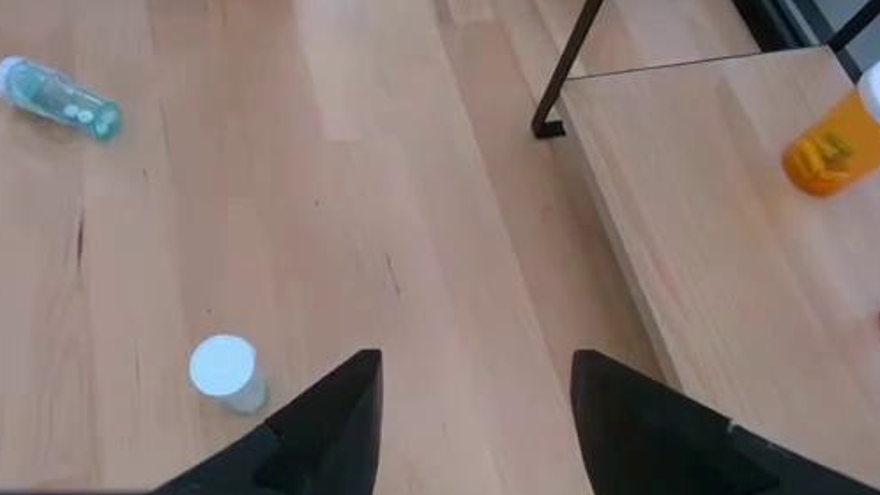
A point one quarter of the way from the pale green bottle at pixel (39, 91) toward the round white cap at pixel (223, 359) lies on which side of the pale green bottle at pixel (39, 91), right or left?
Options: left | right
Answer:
right
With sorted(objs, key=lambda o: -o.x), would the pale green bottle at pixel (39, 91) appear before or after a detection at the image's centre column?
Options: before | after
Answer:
after
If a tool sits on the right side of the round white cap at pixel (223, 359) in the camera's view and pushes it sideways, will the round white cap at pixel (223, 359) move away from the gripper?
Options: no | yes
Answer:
yes
